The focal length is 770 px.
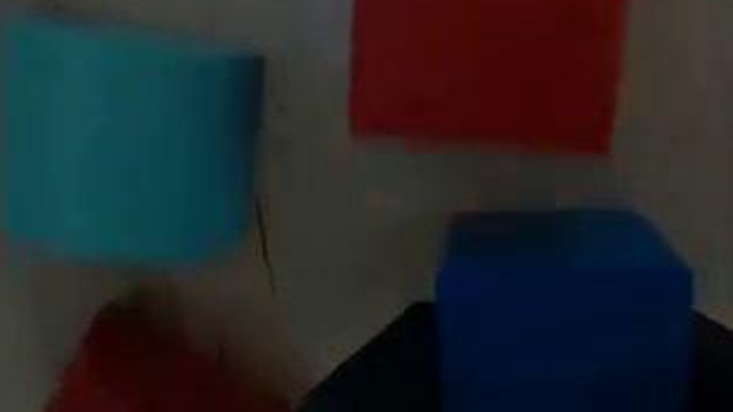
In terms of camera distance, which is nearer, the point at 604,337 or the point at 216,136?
the point at 604,337

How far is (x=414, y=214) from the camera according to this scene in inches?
4.83

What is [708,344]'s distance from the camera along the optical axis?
0.09 m

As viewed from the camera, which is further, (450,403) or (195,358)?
(195,358)

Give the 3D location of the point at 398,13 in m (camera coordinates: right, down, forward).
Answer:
(0.004, -0.022, 0.087)

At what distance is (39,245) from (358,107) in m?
0.06

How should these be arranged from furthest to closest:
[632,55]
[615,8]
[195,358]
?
[195,358] → [632,55] → [615,8]

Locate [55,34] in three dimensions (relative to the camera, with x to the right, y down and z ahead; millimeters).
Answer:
(-41, -23, 111)

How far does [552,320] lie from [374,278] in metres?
0.04

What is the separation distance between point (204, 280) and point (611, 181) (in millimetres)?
68

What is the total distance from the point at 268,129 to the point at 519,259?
5.1 cm

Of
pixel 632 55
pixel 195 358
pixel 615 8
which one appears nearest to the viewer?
pixel 615 8

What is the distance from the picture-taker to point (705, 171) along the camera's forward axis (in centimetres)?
11.2

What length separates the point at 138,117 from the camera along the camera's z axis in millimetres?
109

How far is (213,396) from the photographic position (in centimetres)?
12.5

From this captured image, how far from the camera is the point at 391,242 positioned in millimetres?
125

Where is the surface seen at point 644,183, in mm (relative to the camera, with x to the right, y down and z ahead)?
(43, -3, 114)

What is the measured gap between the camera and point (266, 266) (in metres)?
0.13

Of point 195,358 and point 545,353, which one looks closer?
point 545,353

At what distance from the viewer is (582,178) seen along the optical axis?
116mm

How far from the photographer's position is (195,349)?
0.13m

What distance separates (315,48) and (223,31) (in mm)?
14

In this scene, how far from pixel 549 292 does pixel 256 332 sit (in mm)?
62
